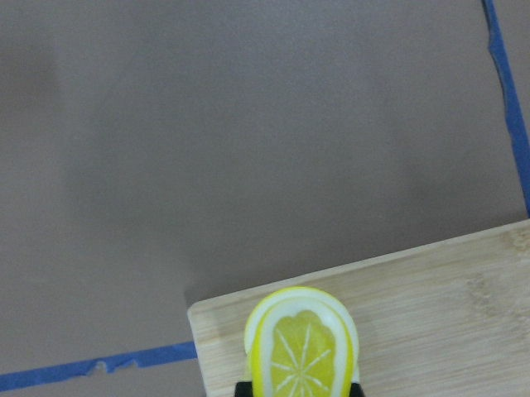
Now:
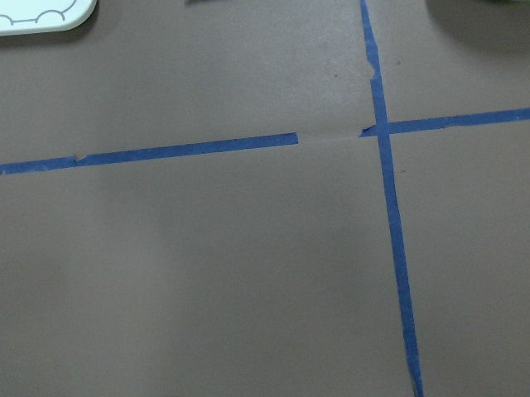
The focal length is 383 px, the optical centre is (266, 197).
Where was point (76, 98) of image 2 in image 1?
out of view
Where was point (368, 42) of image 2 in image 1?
out of view
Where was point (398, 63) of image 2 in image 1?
out of view
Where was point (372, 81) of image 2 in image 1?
out of view
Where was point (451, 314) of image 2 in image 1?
out of view
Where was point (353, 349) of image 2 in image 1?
out of view
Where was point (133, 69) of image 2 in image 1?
out of view
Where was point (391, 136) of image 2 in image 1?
out of view
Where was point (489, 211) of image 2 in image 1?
out of view
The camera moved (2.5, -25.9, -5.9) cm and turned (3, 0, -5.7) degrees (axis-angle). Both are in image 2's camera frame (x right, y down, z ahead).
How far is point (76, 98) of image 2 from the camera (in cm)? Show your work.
In image 1: out of view, so can't triangulate
Estimated depth ≈ 34.2 cm
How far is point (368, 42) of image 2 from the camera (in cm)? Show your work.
In image 1: out of view, so can't triangulate
Estimated depth ≈ 33.3 cm
